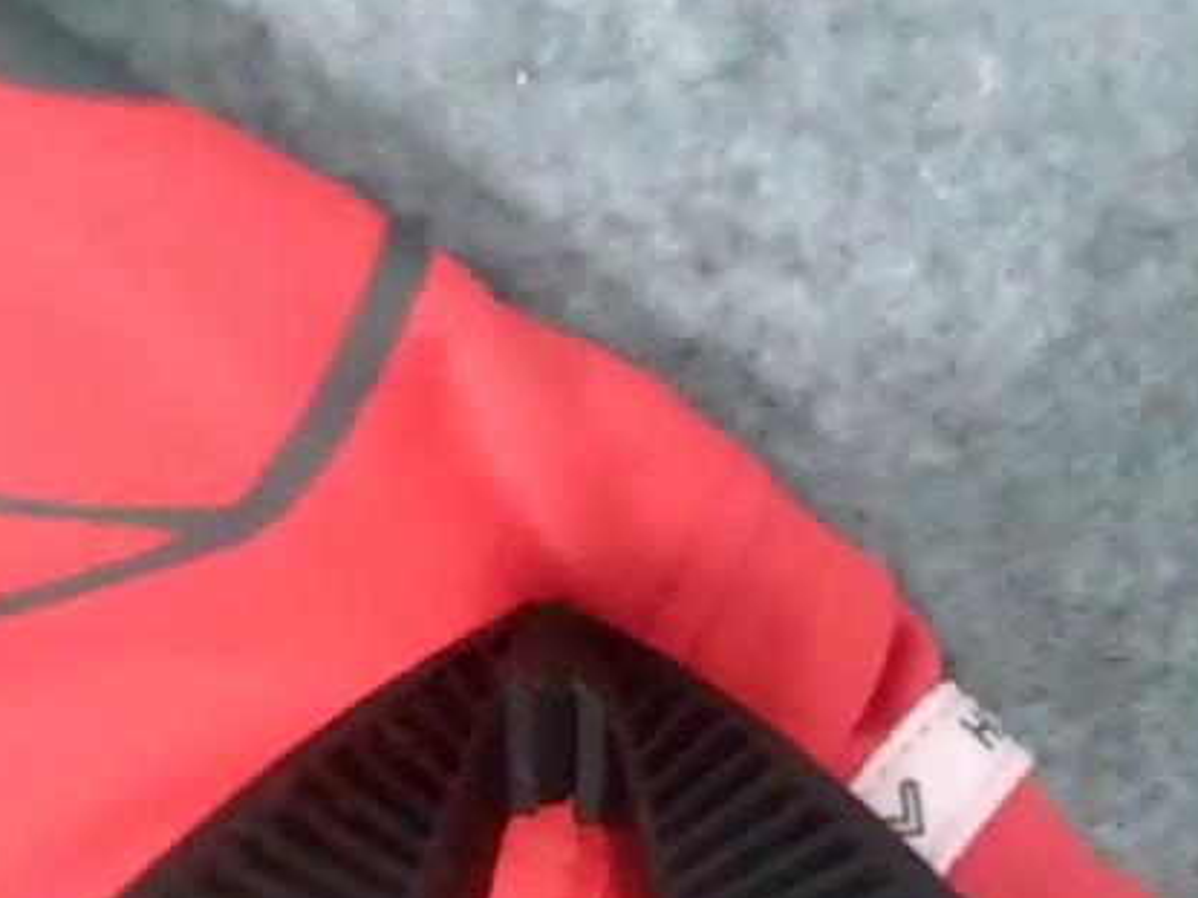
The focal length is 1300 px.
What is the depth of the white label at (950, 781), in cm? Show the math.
True span ≈ 1.1 cm
Endpoints: (892, 732), (992, 816)
Span in the image = √((992 - 892)² + (816 - 732)²) = 131 px
Distance from the camera = focal length × true span / span in the image = 1300 × 1.1 / 131 = 10.9 cm
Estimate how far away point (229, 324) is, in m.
0.099
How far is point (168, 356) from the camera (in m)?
0.099
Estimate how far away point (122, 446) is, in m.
0.103
